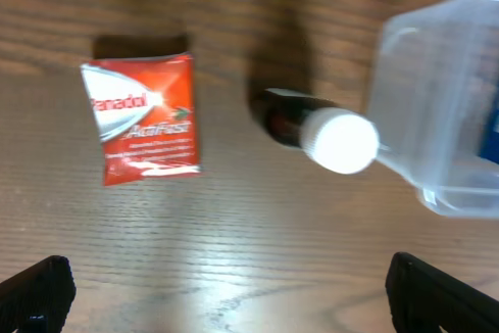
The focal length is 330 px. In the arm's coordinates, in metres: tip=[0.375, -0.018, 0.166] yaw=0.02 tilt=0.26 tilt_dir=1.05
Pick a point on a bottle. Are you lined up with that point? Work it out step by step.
Bottle: at (304, 122)
Going straight down, the gripper lands at: (193, 156)
Gap right in the image ≈ 0.055 m
Gap up in the image ≈ 0.032 m
Image right, in the arm's axes = (cos(yaw), sin(yaw)) = (cos(0.02), sin(0.02)) = (1.000, 0.020)
Image up, in the arm's axes = (-sin(yaw), cos(yaw)) = (-0.020, 1.000)
Move = gap right * image right + gap up * image up = 0.055 * (1.000, 0.020) + 0.032 * (-0.020, 1.000) = (0.054, 0.033) m
Goal = tip + move = (0.375, -0.018) + (0.054, 0.033) = (0.429, 0.015) m
Distance to move = sqrt(0.054^2 + 0.033^2) = 0.063 m
Lined up (within 0.02 m)? 0.063 >= 0.02, so no
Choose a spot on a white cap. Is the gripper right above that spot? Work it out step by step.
White cap: at (340, 143)
Going straight down, the gripper lands at: (193, 156)
Gap right in the image ≈ 0.066 m
Gap up in the image ≈ 0.024 m
Image right, in the arm's axes = (cos(yaw), sin(yaw)) = (cos(0.02), sin(0.02)) = (1.000, 0.020)
Image up, in the arm's axes = (-sin(yaw), cos(yaw)) = (-0.020, 1.000)
Move = gap right * image right + gap up * image up = 0.066 * (1.000, 0.020) + 0.024 * (-0.020, 1.000) = (0.066, 0.025) m
Goal = tip + move = (0.375, -0.018) + (0.066, 0.025) = (0.441, 0.007) m
Distance to move = sqrt(0.066^2 + 0.025^2) = 0.071 m
Lined up (within 0.02 m)? 0.071 >= 0.02, so no
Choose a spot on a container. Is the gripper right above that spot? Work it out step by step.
Container: at (449, 41)
Going straight down, the gripper lands at: (193, 156)
Gap right in the image ≈ 0.137 m
Gap up in the image ≈ 0.074 m
Image right, in the arm's axes = (cos(yaw), sin(yaw)) = (cos(0.02), sin(0.02)) = (1.000, 0.020)
Image up, in the arm's axes = (-sin(yaw), cos(yaw)) = (-0.020, 1.000)
Move = gap right * image right + gap up * image up = 0.137 * (1.000, 0.020) + 0.074 * (-0.020, 1.000) = (0.136, 0.077) m
Goal = tip + move = (0.375, -0.018) + (0.136, 0.077) = (0.511, 0.059) m
Distance to move = sqrt(0.136^2 + 0.077^2) = 0.156 m
Lined up (within 0.02 m)? 0.156 >= 0.02, so no
